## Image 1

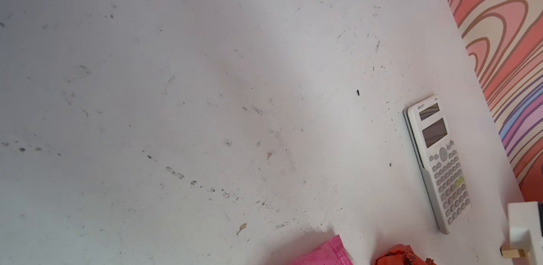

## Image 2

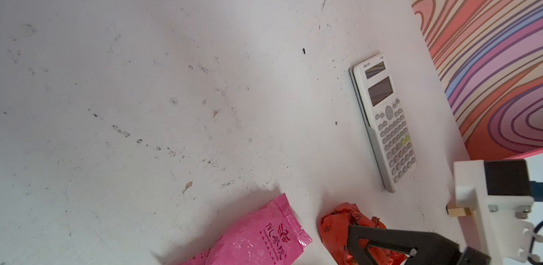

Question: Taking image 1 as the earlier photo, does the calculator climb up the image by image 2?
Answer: yes

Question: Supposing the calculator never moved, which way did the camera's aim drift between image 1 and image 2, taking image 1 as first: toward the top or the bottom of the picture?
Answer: the bottom

